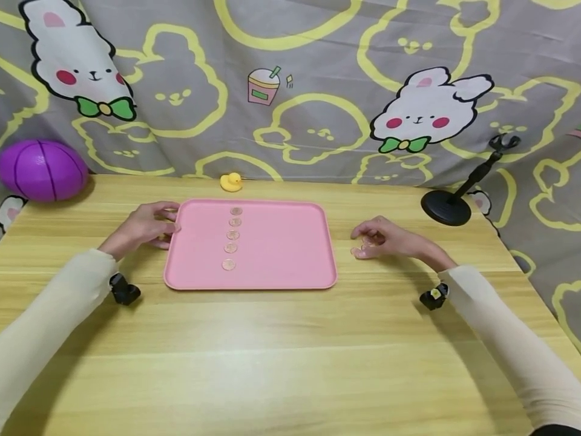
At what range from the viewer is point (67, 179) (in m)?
0.499

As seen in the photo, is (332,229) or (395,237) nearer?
(395,237)

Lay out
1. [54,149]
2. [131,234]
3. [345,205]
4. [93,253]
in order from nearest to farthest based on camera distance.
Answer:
[93,253]
[131,234]
[54,149]
[345,205]

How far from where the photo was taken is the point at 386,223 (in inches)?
22.02

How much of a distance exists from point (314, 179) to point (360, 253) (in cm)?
23.5

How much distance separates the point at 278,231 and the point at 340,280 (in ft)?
0.527

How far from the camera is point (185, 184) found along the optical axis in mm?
629

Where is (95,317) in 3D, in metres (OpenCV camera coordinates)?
(-0.301, 0.170, 0.423)

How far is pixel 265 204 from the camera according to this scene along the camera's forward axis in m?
0.618

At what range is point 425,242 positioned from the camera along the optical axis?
484 mm

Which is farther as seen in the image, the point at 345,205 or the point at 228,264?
the point at 345,205

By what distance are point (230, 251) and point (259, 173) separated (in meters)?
0.224

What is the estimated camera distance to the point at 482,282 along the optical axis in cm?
40.4

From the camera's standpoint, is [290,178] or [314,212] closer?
[314,212]

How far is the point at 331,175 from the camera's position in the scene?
0.676 metres

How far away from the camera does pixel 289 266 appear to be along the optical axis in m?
0.524

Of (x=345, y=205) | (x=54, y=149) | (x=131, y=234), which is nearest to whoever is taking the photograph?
(x=131, y=234)

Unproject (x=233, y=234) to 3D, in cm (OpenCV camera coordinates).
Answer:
(-11.3, 3.6, 55.4)

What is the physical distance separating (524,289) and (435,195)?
0.274 metres

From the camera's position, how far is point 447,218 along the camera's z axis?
66.2 centimetres

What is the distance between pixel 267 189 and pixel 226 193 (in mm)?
95

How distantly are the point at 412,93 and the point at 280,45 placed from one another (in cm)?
26.0

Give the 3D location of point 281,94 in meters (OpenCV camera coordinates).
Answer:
(-0.016, -0.240, 0.492)
